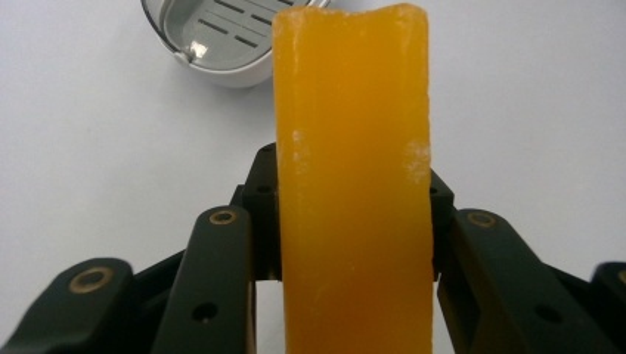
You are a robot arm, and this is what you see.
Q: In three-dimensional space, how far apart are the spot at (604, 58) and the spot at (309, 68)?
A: roughly 27.1 centimeters
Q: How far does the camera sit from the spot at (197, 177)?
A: roughly 21.1 centimeters
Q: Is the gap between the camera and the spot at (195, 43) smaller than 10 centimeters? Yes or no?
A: no
